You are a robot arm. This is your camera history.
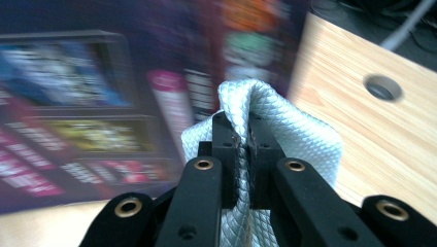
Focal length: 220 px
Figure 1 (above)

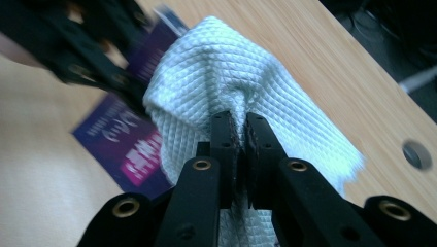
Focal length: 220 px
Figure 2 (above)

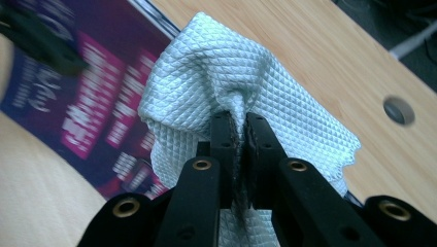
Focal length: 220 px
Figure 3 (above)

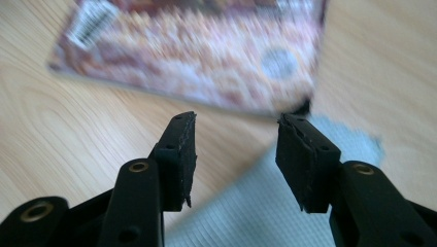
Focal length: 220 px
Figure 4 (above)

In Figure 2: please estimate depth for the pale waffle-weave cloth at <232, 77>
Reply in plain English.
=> It's roughly 100 millimetres from the lens.
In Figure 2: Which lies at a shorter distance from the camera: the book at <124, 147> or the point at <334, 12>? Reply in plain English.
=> I'd say the book at <124, 147>.
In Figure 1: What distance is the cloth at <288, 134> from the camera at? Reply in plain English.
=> Approximately 102 millimetres.
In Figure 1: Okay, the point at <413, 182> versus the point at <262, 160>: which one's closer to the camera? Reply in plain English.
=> Looks like the point at <262, 160>.
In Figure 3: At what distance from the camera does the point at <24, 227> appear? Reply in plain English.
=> I'd estimate 200 millimetres.
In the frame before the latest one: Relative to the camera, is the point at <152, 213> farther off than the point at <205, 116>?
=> no
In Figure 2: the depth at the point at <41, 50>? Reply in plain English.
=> About 107 millimetres from the camera.
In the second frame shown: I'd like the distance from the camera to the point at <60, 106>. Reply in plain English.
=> It's 268 millimetres away.
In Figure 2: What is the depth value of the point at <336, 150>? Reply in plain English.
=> Close to 133 millimetres.
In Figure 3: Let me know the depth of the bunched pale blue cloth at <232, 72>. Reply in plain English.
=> Maybe 96 millimetres.
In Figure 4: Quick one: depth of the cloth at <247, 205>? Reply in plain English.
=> I'd say 145 millimetres.
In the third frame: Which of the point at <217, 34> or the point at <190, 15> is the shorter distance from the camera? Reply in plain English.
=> That would be the point at <217, 34>.
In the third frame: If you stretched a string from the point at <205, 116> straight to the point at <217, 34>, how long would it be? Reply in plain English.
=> Roughly 35 millimetres in a straight line.
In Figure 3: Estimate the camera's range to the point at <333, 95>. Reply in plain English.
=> Estimated at 318 millimetres.
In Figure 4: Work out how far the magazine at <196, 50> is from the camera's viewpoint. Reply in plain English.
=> It's about 158 millimetres away.
